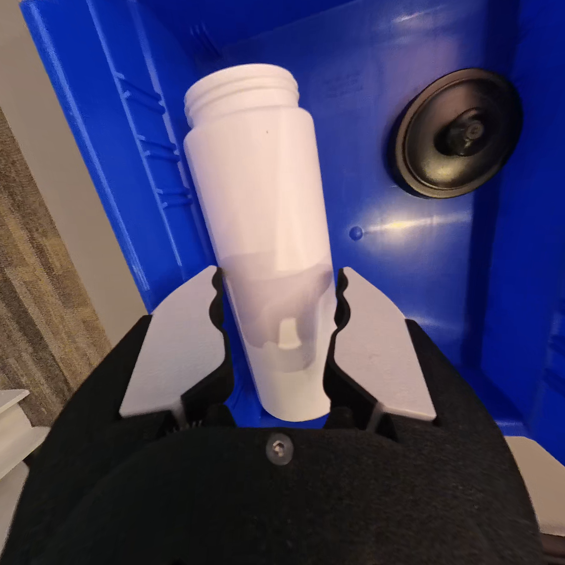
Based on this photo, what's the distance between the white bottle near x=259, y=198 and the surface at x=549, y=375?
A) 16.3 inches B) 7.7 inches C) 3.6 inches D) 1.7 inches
B
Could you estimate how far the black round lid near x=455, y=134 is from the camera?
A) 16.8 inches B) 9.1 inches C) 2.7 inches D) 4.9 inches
D
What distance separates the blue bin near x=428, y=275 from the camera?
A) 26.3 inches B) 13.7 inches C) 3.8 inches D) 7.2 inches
D
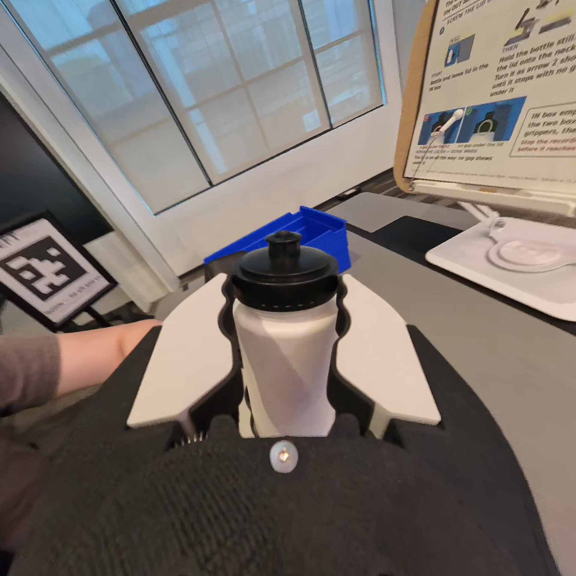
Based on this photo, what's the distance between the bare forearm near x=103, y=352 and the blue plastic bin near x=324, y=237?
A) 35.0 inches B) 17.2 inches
B
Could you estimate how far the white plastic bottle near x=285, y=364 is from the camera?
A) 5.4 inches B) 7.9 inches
A
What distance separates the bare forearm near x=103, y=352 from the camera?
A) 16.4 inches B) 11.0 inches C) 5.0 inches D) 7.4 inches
A
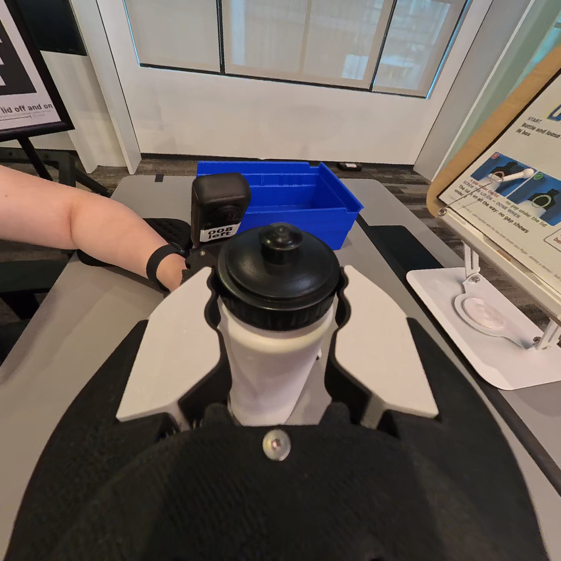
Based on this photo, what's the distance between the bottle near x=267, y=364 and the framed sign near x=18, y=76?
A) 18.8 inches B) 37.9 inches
B
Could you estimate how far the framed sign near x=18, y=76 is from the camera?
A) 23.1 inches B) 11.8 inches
A
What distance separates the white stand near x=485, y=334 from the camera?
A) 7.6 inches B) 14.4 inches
B
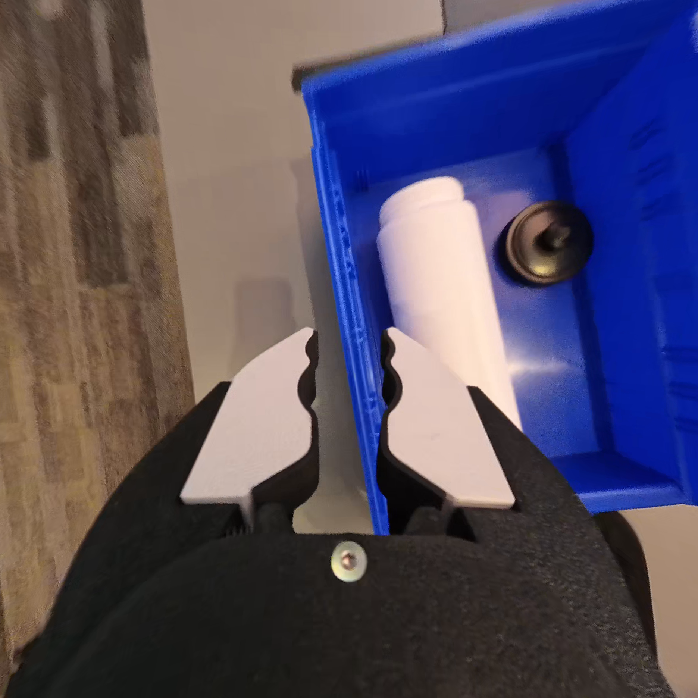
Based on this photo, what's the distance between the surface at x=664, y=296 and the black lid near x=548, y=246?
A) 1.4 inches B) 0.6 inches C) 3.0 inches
C
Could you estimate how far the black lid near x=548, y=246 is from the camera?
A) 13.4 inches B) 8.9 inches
B
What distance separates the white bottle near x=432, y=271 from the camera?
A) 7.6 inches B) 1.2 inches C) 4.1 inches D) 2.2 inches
A
